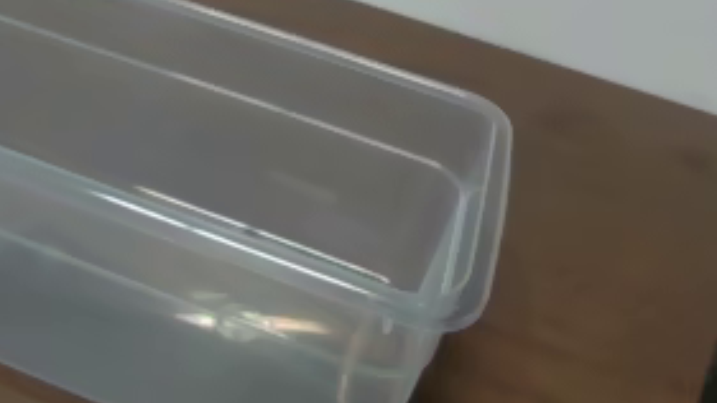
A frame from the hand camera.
Query: So how far away from us is pixel (588,126) in this picture? Give it in centimetres.
Result: Roughly 54.4 cm.
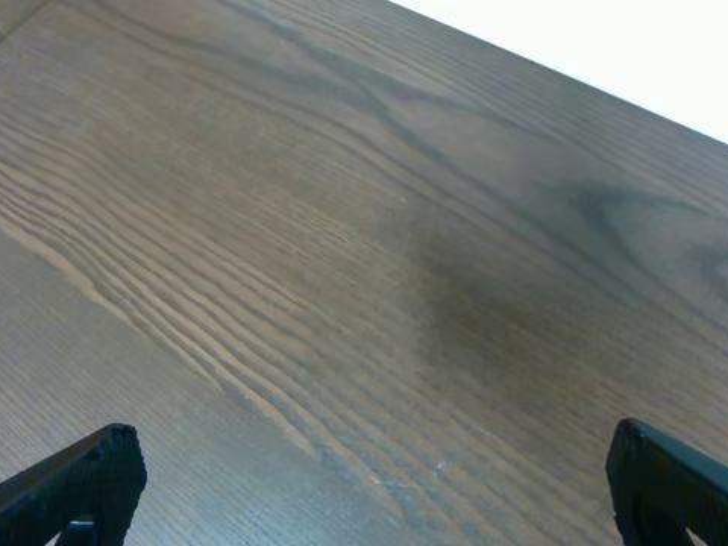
Query: So how far away from us is pixel (169,387) in this picture? Give it in centimetres.
Result: Roughly 32.3 cm.
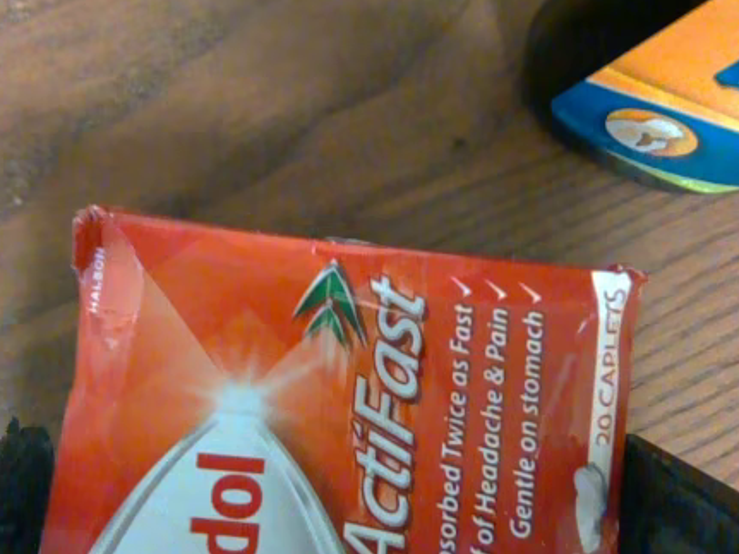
Query: So how far away from us is pixel (343,532) in this picture? Give it in centimetres.
Result: Roughly 7.5 cm.
